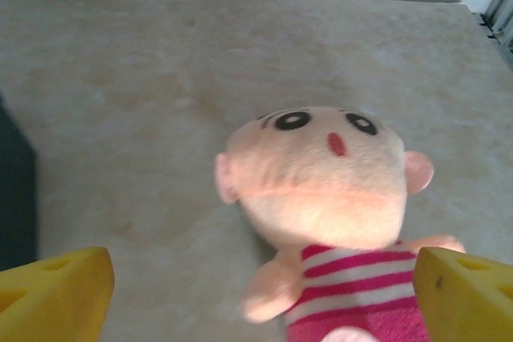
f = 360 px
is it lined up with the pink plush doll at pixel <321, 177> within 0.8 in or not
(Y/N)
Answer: N
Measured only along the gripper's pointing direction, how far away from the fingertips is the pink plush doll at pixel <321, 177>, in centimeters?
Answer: 9.0 cm
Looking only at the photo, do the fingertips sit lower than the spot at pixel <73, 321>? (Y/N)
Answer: N
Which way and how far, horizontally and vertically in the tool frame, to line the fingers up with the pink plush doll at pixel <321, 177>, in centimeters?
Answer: right: 3.1 cm; down: 3.1 cm
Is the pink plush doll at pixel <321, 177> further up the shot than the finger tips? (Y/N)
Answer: Y
